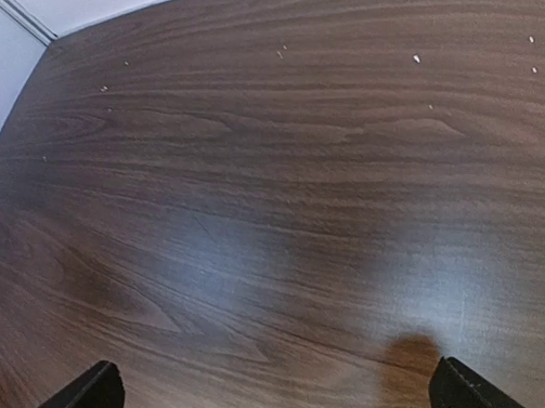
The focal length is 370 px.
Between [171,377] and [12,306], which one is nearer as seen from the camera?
[171,377]

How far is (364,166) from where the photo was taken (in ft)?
0.899

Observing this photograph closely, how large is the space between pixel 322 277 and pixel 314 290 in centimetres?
1.1

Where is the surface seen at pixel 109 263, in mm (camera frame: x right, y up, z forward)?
(-163, -61, 343)

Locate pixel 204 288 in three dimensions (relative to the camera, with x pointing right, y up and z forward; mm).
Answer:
(-55, -69, 291)

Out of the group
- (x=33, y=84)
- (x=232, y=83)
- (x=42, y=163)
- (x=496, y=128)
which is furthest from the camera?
(x=33, y=84)

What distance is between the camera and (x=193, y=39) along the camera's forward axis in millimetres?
426

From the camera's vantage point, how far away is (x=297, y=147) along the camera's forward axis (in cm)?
30.4

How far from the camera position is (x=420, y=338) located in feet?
0.703

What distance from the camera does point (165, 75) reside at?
1.380 feet

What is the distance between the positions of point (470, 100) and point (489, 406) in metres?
0.257

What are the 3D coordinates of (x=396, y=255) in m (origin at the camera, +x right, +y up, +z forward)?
(0.084, -0.036, 0.241)

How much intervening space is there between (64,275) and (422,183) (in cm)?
37.5

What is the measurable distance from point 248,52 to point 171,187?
167 millimetres

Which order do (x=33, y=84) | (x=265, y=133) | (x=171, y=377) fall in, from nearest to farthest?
(x=171, y=377)
(x=265, y=133)
(x=33, y=84)

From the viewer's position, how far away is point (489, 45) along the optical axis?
0.869ft

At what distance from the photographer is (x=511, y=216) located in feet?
0.707

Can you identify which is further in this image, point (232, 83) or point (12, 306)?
point (12, 306)

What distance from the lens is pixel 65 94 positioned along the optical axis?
20.77 inches

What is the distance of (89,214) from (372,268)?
12.19 inches

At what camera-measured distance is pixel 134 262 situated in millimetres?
329

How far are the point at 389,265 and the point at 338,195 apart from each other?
66 mm

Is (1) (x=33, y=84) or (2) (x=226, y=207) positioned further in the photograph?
(1) (x=33, y=84)
